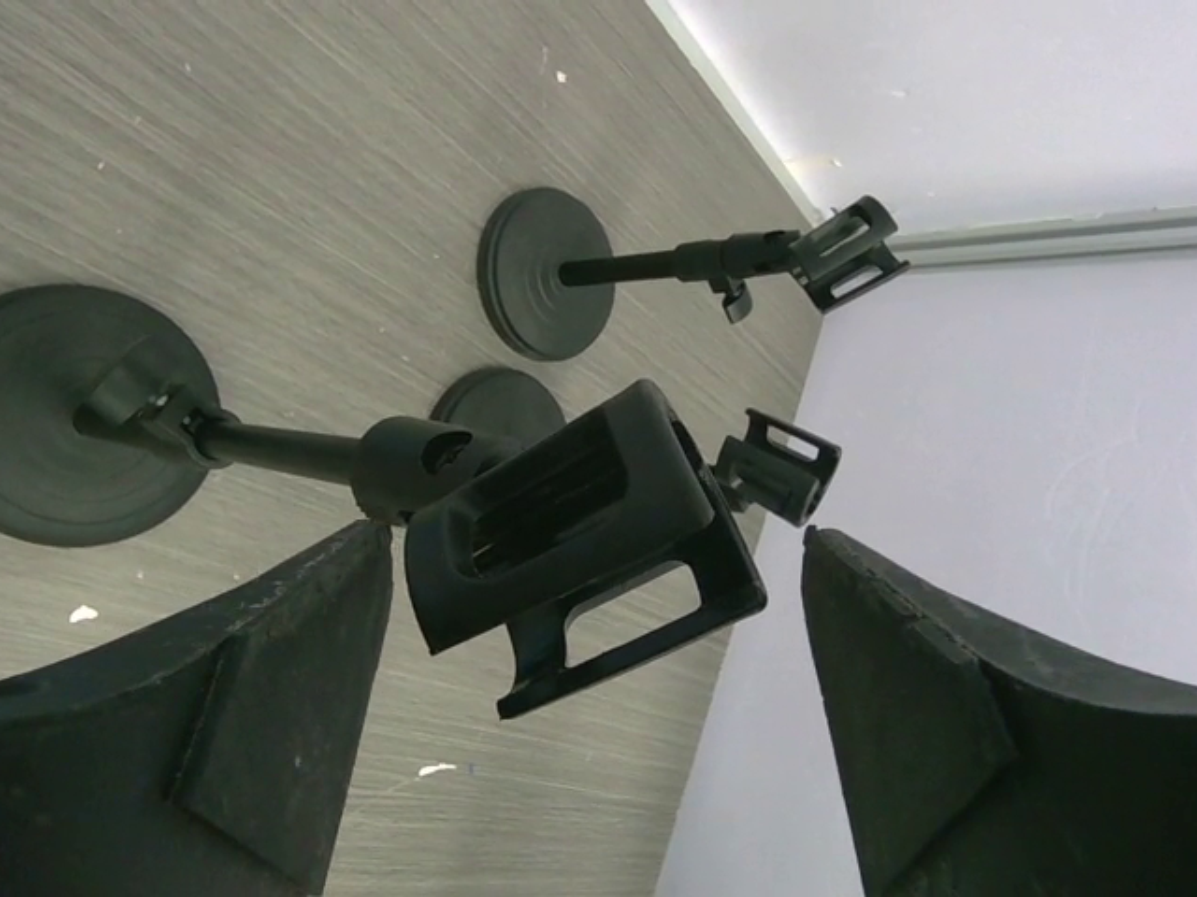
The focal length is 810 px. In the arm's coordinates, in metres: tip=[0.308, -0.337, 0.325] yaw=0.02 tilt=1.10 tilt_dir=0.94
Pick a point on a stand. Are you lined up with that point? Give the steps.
Stand: at (550, 270)
Spot straight below the gripper: (73, 461)
Gap right in the picture ≈ 0.267 m
Gap up in the picture ≈ 0.105 m
Picture right, in the arm's axes = (cos(yaw), sin(yaw)) = (cos(0.02), sin(0.02)) = (1.000, 0.020)
Picture up, in the arm's axes = (-sin(yaw), cos(yaw)) = (-0.020, 1.000)
Move = gap right × picture right + gap up × picture up = 0.267 × (1.000, 0.020) + 0.105 × (-0.020, 1.000) = (0.265, 0.110) m
New position = tip + move = (0.308, -0.337) + (0.265, 0.110) = (0.573, -0.227) m
Length of the move = √(0.265² + 0.110²) = 0.287 m
Lined up (within 0.02 m)? 0.287 ≥ 0.02, so no
